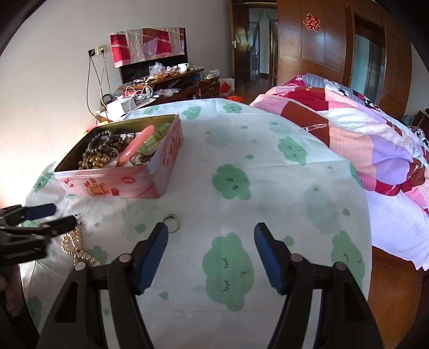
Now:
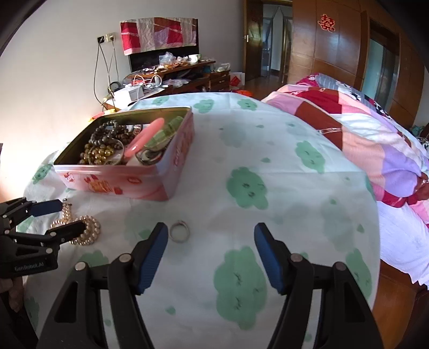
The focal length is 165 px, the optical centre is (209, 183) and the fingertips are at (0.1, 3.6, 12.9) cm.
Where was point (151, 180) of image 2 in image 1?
[144, 178]
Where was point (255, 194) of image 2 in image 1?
[239, 187]
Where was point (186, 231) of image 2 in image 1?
[177, 223]
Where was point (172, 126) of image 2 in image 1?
[161, 132]
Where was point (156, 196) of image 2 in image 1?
[148, 194]
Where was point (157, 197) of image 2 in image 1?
[150, 195]
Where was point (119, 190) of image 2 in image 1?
[115, 191]
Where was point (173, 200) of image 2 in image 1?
[164, 196]
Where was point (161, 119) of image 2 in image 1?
[151, 126]
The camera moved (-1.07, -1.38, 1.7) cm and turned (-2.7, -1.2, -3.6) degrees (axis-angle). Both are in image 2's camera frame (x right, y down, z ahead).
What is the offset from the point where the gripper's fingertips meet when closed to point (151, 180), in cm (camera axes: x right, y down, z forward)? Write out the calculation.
Same point in image 1: (144, 178)
Lens distortion: small
Corrected for the turn = (144, 178) rotated by (2.7, 1.2, 3.6) degrees = (148, 166)
Parallax in y = 166 - 180 = -14 px
Pixels from centre = 166 - 183 = -17 px
Depth = (focal length · move down - pixels from centre · move ahead) / parallax = (165 · (-1.38) - (-17) · 1.7) / (-14) = (-227.7 - (-28.9)) / (-14) = -198.8 / (-14) = 14.2 cm
Right of the camera ≈ -5.2 cm
Down from the camera ≈ -0.3 cm
From the fingertips = (right, down, depth) - fingertips = (-5.2, -0.3, 14.2) - (0.1, 3.6, 12.9) = (-5.3, -3.9, 1.3) cm
Would closing now pinch that exact spot? no
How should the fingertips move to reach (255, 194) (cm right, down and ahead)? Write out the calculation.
Same point in image 1: (239, 187)
Lens distortion: small
Corrected for the turn = (239, 187) rotated by (2.7, 1.2, 3.6) degrees = (243, 181)
Parallax in y = 181 - 194 = -13 px
Pixels from centre = 181 - 183 = -2 px
Depth = (focal length · move down - pixels from centre · move ahead) / parallax = (165 · (-1.38) - (-2) · 1.7) / (-13) = (-227.7 - (-3.4)) / (-13) = -224.3 / (-13) = 17.3 cm
Right of the camera ≈ 5.0 cm
Down from the camera ≈ 1.2 cm
From the fingertips = (right, down, depth) - fingertips = (5.0, 1.2, 17.3) - (0.1, 3.6, 12.9) = (4.9, -2.4, 4.4) cm
Would closing now pinch that exact spot? no
